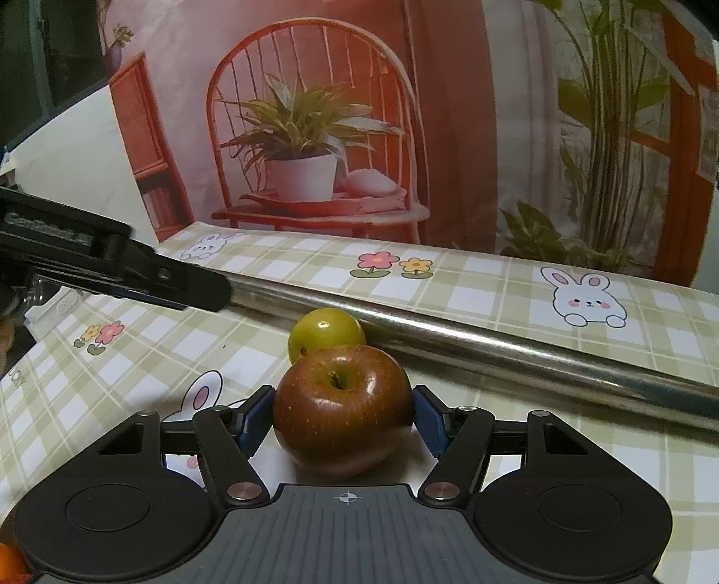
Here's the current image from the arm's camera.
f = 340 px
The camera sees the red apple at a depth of 11.7 cm.
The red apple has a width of 5.6 cm.
